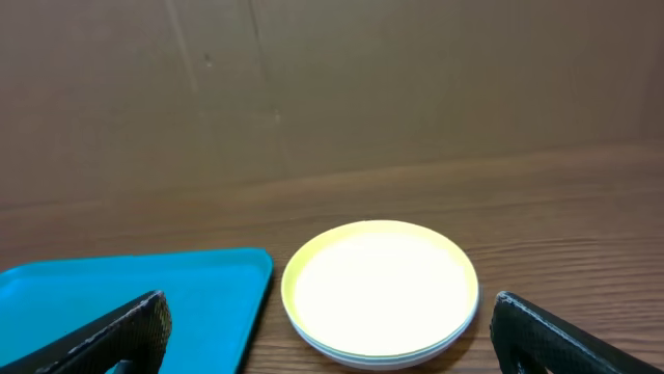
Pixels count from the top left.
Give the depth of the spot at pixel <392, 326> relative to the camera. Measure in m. about 0.293 m
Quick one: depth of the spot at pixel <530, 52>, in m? about 0.510 m
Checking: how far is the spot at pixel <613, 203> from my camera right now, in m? about 0.408 m
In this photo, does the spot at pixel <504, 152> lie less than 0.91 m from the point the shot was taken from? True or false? true
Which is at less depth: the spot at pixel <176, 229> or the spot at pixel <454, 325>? the spot at pixel <454, 325>
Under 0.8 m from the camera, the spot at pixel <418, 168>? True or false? true
